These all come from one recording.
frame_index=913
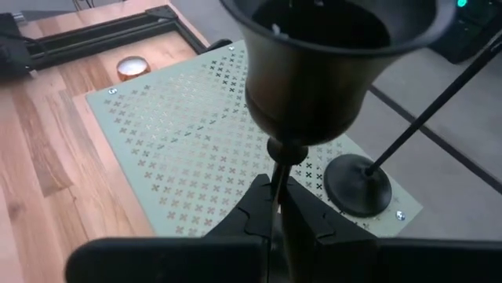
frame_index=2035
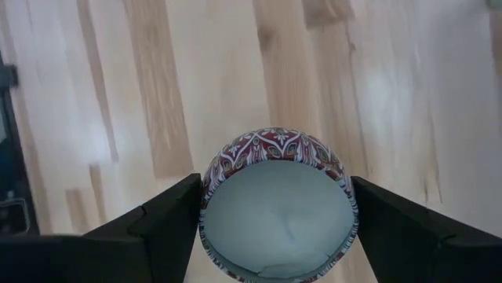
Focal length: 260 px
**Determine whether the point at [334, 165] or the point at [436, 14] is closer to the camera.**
point at [334, 165]

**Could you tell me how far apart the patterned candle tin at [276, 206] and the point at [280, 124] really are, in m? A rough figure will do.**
0.14

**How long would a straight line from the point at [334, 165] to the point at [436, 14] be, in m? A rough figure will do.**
0.18

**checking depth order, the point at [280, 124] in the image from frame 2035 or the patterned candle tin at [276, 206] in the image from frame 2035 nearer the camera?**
patterned candle tin at [276, 206] in the image from frame 2035

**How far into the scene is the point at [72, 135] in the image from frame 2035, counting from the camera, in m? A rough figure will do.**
0.29

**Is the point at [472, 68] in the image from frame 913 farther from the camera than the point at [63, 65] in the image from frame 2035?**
No

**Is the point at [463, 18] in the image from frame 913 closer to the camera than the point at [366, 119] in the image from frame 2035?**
No

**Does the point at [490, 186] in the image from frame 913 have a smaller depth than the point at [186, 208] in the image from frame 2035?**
No

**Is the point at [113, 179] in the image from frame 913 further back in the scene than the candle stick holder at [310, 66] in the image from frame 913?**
Yes

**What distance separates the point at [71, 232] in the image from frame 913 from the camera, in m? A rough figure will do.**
0.35

